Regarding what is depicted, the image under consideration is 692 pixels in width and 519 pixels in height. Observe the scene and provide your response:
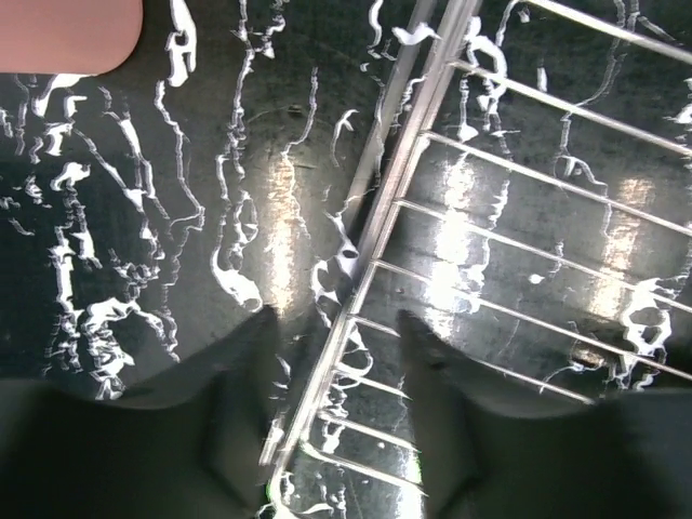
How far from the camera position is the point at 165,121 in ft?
0.68

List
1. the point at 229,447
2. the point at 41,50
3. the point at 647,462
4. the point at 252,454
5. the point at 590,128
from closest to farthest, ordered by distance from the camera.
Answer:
1. the point at 647,462
2. the point at 229,447
3. the point at 252,454
4. the point at 41,50
5. the point at 590,128

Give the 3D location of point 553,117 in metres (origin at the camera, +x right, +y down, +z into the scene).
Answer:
(0.095, -0.068, 0.194)

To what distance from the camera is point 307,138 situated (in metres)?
0.20

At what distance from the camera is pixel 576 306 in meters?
0.22

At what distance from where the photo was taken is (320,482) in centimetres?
26.5

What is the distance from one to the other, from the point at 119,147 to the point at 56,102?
0.04m

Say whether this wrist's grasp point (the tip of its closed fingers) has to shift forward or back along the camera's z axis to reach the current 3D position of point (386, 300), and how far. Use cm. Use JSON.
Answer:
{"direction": "forward", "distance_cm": 7.7}

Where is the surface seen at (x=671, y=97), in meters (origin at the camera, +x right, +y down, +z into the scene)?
(0.146, -0.075, 0.188)

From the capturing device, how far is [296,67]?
0.20 m

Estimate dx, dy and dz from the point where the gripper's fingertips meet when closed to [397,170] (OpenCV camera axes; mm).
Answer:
(26, -65, 57)

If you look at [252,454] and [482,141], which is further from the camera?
[482,141]

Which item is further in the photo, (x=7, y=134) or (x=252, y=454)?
(x=7, y=134)

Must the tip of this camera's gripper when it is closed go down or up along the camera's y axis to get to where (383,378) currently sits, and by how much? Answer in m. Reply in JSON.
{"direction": "down", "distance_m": 0.046}

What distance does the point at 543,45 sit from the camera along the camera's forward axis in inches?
7.30

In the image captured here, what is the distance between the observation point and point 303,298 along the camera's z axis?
230 mm

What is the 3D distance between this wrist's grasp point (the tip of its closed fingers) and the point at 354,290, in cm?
7.7

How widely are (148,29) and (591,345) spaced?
27.4cm

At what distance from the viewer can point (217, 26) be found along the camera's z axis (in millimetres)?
194

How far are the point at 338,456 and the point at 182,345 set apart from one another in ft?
0.38

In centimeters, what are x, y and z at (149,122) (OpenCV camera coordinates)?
(-9.9, -7.0, 20.8)

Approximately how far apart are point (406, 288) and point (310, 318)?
0.06 meters

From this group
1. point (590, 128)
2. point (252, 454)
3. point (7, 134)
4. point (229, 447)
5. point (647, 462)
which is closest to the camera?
point (647, 462)

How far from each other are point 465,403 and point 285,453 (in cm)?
21.9

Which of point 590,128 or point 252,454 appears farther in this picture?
point 590,128

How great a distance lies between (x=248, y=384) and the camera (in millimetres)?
96

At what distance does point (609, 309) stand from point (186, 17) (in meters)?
0.25
